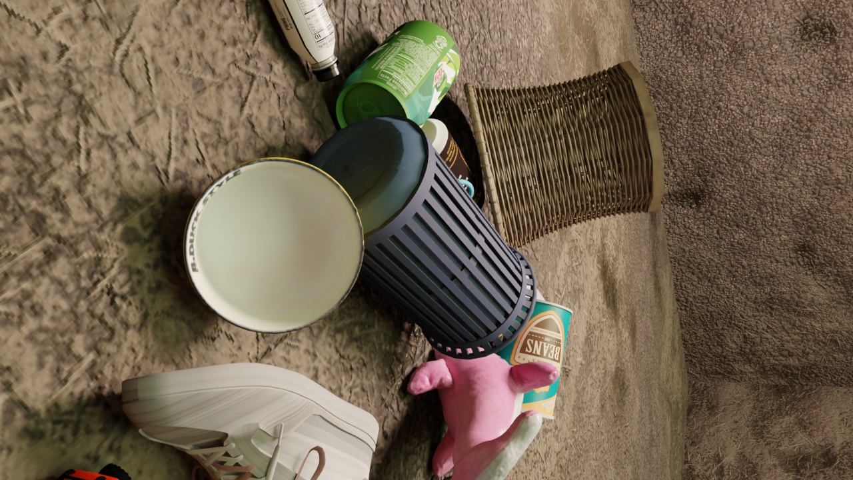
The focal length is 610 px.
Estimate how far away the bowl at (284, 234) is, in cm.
43.1
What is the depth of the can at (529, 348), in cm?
82.6
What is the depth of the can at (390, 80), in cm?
60.8
